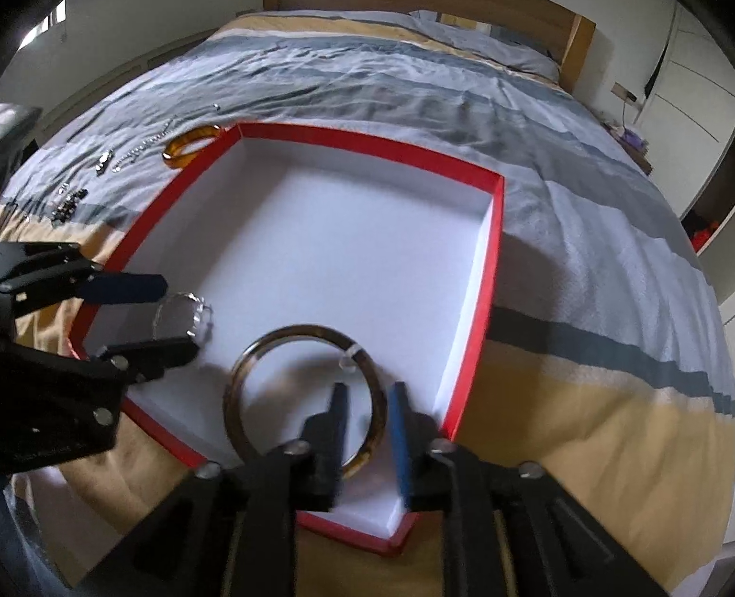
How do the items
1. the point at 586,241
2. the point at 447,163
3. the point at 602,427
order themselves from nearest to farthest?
the point at 602,427 → the point at 447,163 → the point at 586,241

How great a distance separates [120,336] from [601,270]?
0.349 m

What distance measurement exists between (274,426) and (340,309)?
0.068 metres

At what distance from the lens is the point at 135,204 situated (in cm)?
19.3

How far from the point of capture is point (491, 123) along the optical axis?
31.5cm

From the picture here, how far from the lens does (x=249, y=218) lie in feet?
0.614

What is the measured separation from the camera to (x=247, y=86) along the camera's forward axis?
361 mm

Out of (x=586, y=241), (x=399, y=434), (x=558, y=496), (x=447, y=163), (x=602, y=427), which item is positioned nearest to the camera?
(x=558, y=496)

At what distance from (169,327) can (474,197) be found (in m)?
0.207

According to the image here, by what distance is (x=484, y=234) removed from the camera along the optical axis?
0.169 m

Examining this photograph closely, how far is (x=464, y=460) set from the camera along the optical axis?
0.069 meters

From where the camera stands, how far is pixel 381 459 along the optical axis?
0.374ft

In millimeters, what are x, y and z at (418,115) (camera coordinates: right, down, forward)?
(59, -218, 295)

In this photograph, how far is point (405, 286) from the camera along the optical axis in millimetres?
161

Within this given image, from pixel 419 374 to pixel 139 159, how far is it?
368mm

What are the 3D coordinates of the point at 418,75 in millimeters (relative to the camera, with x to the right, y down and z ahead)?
(97, -430, 439)

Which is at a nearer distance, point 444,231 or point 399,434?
point 399,434

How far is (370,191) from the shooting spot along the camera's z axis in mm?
201

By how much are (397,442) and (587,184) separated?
1.188 ft

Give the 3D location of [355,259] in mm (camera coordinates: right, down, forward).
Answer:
(-7, -22, 170)

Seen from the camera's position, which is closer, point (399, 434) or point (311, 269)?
point (399, 434)

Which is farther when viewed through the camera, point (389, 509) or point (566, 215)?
point (566, 215)

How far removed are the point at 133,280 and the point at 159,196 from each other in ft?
0.207
